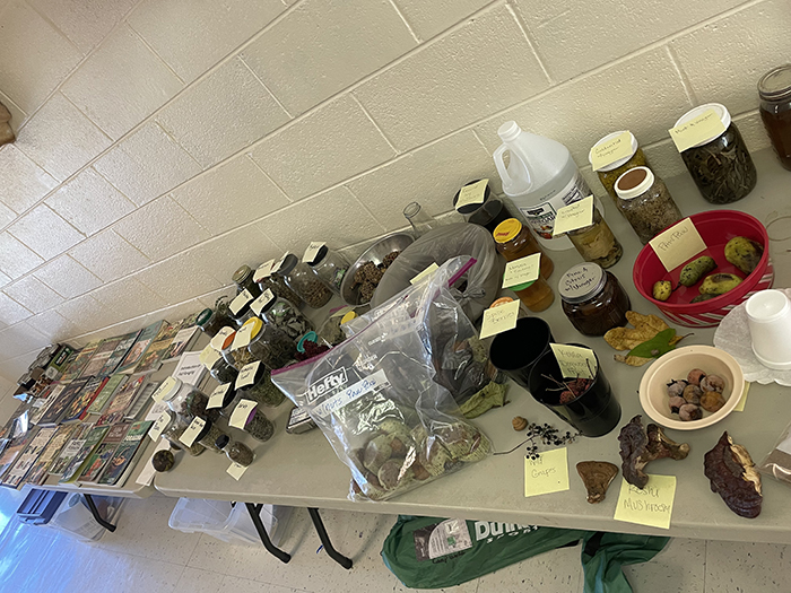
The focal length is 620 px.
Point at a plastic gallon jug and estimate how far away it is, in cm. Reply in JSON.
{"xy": [539, 180], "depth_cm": 110.8}
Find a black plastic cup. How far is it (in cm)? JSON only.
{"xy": [581, 408], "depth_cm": 88.5}
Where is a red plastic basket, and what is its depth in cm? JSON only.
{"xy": [716, 247], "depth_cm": 103.5}
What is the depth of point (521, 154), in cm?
109.4
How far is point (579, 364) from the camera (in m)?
0.901
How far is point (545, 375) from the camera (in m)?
0.944
